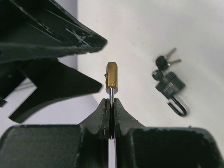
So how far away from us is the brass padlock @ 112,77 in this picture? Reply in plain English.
0.135 m or so.
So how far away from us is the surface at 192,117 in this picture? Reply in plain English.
0.328 m or so.
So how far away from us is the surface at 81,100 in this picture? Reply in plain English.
0.847 m or so.
